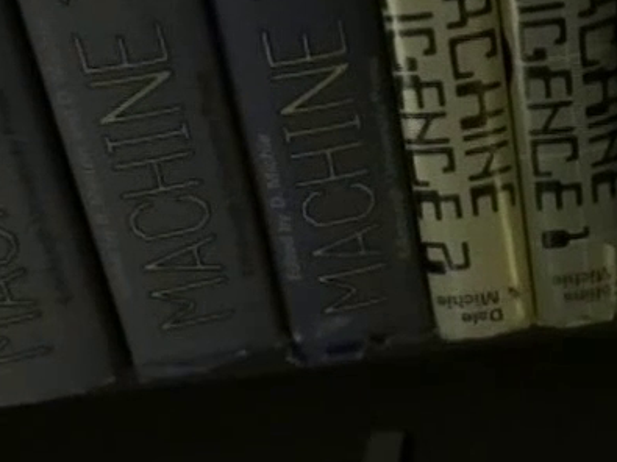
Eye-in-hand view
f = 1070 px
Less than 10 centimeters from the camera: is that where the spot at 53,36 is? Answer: No.
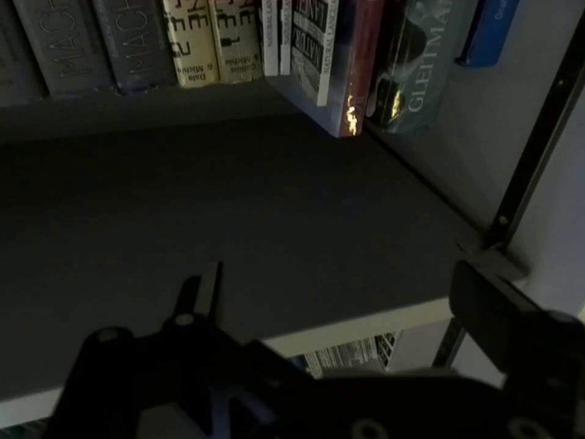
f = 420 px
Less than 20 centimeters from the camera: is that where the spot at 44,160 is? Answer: No.
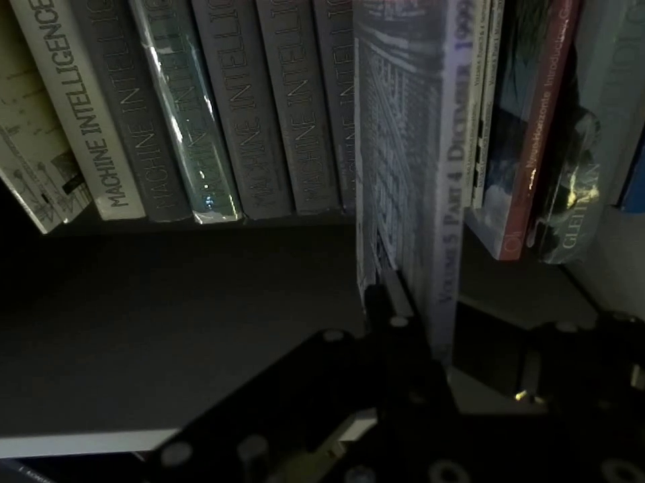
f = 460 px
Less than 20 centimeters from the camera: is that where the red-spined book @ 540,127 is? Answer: No.
